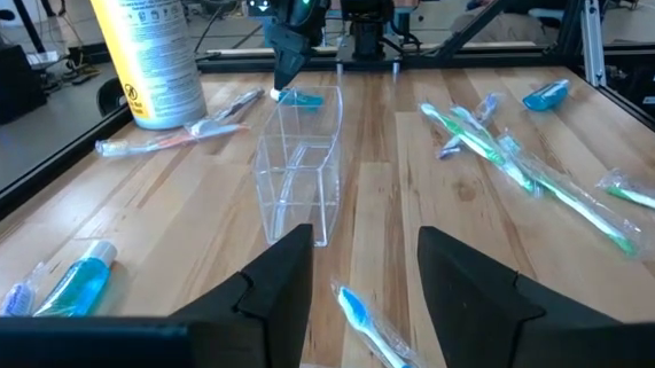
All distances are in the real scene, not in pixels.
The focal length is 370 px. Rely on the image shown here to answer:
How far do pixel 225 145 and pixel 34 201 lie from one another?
0.730 feet

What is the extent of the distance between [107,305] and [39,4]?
425.8 cm

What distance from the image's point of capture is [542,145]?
41.6cm

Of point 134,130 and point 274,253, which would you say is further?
point 134,130

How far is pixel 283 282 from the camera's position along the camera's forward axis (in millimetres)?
70

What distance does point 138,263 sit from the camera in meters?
0.326

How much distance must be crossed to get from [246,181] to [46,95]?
355.2 centimetres

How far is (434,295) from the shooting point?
0.306 ft

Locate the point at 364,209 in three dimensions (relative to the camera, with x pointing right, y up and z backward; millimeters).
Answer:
(35, -24, -354)

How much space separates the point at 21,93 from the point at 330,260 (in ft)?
11.567

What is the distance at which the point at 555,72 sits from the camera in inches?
23.38

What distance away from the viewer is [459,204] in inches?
13.62

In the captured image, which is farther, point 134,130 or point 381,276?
point 134,130

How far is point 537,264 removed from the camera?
0.913ft

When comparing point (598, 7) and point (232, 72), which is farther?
point (232, 72)

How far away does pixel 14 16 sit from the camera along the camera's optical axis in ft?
10.328

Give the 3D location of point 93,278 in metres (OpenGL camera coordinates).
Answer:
(-0.189, -0.076, -0.300)
